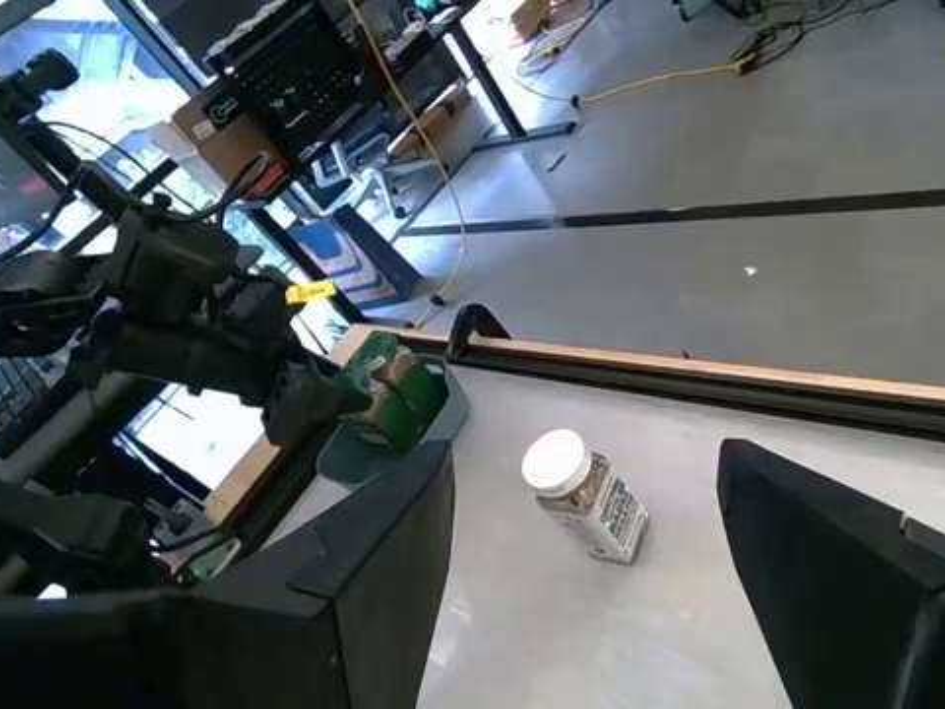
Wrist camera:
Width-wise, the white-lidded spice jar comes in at 0.05 metres.
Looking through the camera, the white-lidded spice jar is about 0.41 metres away.
